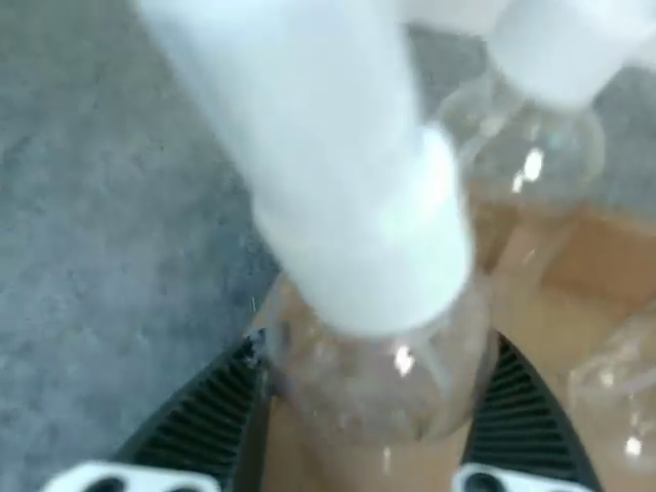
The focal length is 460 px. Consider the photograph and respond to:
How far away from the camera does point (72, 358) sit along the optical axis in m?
0.173

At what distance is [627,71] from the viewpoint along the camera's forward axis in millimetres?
242

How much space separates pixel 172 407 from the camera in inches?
3.37

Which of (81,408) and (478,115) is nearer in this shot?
(478,115)

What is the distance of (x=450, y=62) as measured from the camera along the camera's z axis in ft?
0.842

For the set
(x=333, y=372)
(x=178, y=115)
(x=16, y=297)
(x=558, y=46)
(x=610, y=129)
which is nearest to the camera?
(x=558, y=46)

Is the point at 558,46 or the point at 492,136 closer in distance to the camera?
the point at 558,46

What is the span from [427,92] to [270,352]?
18.4 centimetres

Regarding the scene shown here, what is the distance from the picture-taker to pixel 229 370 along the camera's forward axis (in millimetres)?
99

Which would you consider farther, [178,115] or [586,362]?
[178,115]

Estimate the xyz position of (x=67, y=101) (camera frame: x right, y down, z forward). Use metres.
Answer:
(-0.149, -0.079, 0.254)

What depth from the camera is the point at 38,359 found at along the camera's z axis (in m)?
0.173

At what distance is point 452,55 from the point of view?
10.21 inches

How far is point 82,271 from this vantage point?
0.634ft

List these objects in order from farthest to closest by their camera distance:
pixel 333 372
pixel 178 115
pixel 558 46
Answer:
pixel 178 115, pixel 333 372, pixel 558 46

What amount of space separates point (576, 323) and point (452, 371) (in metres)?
0.098

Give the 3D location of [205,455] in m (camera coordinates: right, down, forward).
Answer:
(-0.023, 0.036, 0.079)

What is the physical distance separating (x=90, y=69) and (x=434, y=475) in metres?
0.276

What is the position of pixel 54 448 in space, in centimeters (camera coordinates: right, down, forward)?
(-9.6, 6.8, 15.6)

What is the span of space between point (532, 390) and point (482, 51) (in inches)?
8.55

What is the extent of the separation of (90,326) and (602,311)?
19.3 centimetres

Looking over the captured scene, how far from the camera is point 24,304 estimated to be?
18.6 centimetres

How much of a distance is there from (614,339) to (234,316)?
0.139 meters
